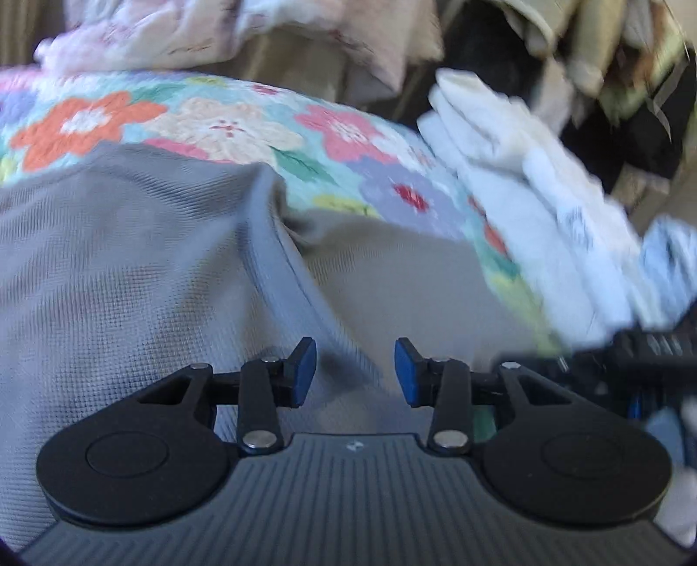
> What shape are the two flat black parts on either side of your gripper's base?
They are rounded, like discs.
> From the camera's point of view, is the spot at [183, 31] or the grey shirt at [130, 270] farther away?
spot at [183, 31]
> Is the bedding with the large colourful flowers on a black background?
No, the background is light blue
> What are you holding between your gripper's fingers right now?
Nothing that I can see
> What distance is the flowered quilt at [227, 122] from the camera at? Answer in inches.
12.4
